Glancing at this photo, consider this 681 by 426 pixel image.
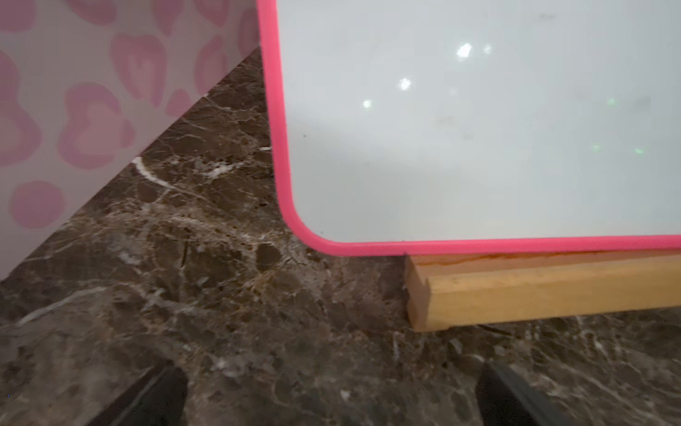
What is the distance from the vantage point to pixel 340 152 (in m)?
0.109

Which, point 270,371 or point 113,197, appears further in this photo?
point 113,197

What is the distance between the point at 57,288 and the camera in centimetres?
16.6

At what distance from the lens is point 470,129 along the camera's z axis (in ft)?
0.352

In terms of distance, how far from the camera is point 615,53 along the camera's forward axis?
0.098 meters

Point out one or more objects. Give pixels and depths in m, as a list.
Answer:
- wooden easel [593,289]: 0.115 m

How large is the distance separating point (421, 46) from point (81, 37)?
25.0 centimetres

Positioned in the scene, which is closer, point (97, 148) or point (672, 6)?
point (672, 6)

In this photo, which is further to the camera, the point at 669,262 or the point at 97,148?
the point at 97,148

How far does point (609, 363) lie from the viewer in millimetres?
155

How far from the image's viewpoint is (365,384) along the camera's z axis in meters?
0.146

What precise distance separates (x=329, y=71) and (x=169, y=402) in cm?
10.2

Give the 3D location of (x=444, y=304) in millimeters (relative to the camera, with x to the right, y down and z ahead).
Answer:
(36, 30, 111)

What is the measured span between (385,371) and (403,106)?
0.369 feet

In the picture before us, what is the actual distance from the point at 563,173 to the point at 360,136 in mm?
75

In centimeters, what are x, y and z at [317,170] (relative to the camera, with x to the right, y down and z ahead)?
(-0.8, -1.5, 11.2)

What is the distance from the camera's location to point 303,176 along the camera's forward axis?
0.370 feet

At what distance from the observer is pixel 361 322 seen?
0.162 metres
